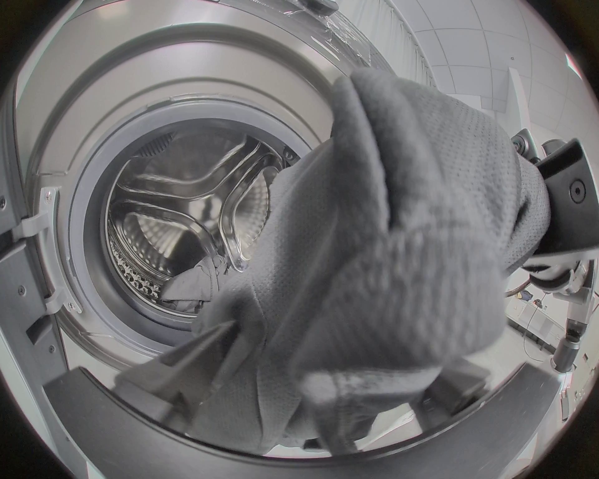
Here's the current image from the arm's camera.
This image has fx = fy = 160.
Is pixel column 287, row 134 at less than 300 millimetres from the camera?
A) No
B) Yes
B
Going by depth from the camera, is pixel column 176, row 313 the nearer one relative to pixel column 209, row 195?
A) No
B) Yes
B
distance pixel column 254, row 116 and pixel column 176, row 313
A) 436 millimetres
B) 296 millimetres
B
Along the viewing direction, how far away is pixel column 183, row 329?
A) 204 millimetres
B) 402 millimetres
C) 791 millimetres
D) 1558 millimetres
A
